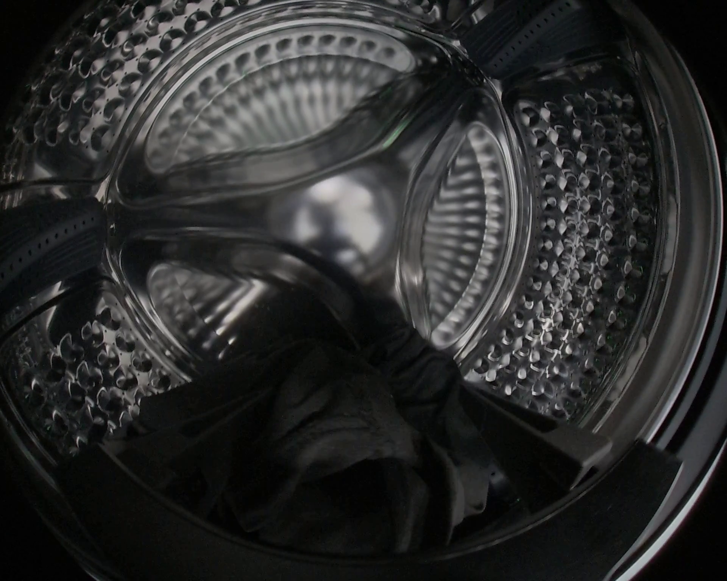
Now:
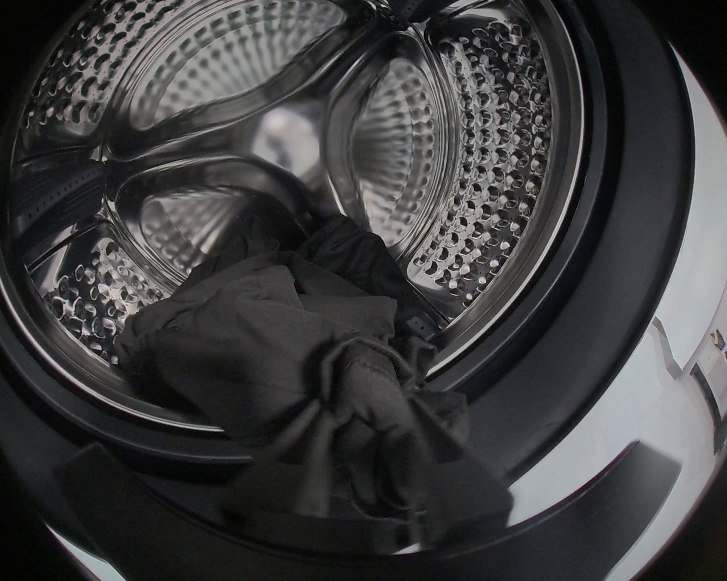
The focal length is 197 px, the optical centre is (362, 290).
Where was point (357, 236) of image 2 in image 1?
[425, 357]
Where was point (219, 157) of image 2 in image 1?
[251, 235]
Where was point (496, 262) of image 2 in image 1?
[577, 384]
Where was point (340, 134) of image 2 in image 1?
[414, 220]
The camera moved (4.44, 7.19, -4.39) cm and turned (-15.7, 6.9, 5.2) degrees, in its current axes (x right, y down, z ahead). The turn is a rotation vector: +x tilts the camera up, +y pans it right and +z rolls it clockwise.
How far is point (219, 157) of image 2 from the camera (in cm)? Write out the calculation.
Same point in image 1: (251, 235)
Lens distortion: too large to triangulate
Estimated depth ≈ 15.4 cm
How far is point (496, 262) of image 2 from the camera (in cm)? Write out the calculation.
Same point in image 1: (577, 384)
Lens distortion: too large to triangulate
Estimated depth ≈ 21.3 cm
